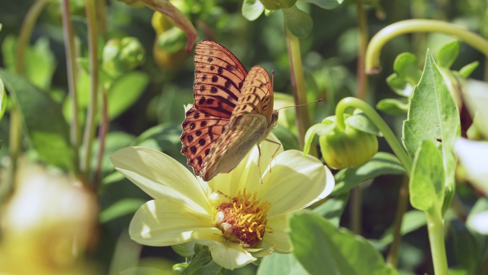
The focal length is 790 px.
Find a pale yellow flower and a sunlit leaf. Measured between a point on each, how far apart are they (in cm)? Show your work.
Pale yellow flower: at (223, 201), depth ≈ 29.3 cm
Sunlit leaf: at (433, 121), depth ≈ 27.2 cm
Offset in the image plane ≈ 7.8 cm
Depth offset = 29.3 − 27.2 = 2.1 cm
Total distance = √(offset in the image plane² + depth offset²) = √(7.8² + 2.1²) = 8.1 cm
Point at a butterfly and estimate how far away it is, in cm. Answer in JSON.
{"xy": [225, 111], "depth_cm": 28.5}
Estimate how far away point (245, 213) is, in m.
0.287
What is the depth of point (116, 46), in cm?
35.4
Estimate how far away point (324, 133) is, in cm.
28.9
